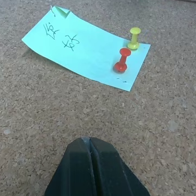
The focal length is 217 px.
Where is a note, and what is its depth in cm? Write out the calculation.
Position in the image: (82, 48)
Opposite edges: (34, 26), (139, 70)
Span in the image = √((139 − 34)² + (70 − 26)²) = 114 px
True span ≈ 7.8 cm
Depth = focal length × true span / span in the image = 217 × 7.8 / 114 = 14.8 cm
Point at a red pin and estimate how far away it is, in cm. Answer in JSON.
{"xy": [121, 58], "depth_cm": 13.0}
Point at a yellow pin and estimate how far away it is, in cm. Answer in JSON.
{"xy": [134, 37], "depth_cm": 14.3}
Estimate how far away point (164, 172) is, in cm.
9.8
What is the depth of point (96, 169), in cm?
7.3
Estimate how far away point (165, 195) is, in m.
0.093
